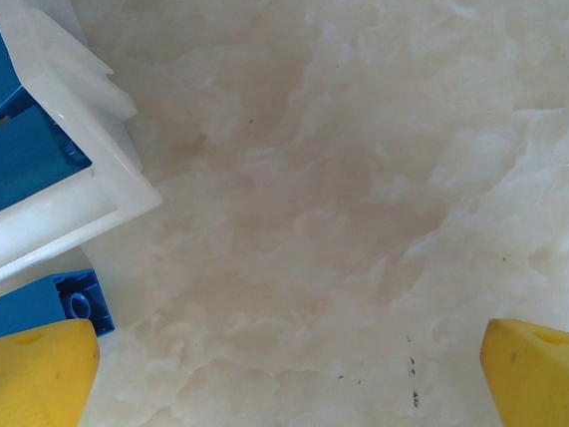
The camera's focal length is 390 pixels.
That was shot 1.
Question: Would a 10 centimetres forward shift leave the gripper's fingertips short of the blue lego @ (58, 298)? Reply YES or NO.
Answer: NO

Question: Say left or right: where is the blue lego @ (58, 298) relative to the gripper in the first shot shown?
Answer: left

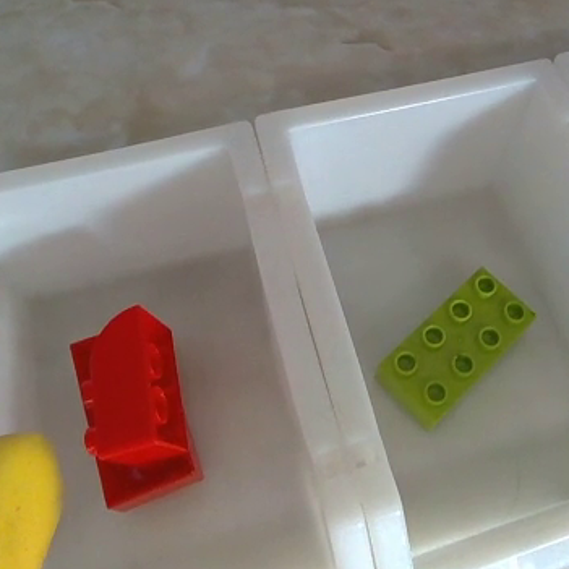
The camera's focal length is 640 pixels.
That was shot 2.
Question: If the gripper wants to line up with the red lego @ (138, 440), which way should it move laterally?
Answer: left

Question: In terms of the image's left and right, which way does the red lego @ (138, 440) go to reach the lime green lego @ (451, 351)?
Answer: right

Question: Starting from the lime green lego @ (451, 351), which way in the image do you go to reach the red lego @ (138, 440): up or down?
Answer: down

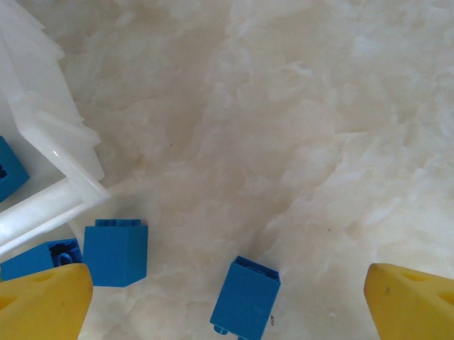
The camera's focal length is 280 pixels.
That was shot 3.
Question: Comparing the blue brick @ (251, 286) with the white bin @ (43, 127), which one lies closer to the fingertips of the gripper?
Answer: blue brick

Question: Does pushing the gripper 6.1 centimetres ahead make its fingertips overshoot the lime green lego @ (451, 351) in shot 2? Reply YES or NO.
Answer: NO

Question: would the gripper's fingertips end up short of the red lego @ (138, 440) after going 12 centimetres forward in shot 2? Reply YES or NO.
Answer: NO

